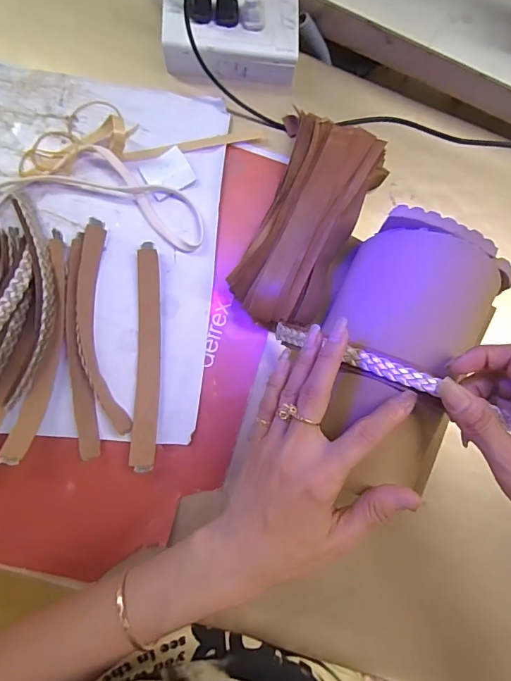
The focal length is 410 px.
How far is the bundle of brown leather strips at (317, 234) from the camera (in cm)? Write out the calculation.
Edges: (343, 125), (270, 330)
Actual size ≈ 19.3 cm
Size in the image = √((343 − 270)² + (330 − 125)²) = 218 px
Depth = focal length × actual size ÷ size in the image = 410 × 19.3 ÷ 218 = 36.3 cm
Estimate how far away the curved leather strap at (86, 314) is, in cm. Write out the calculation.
Edges: (90, 219), (120, 435)
Actual size ≈ 18.7 cm
Size in the image = √((120 − 90)² + (435 − 219)²) = 218 px
Depth = focal length × actual size ÷ size in the image = 410 × 18.7 ÷ 218 = 35.2 cm
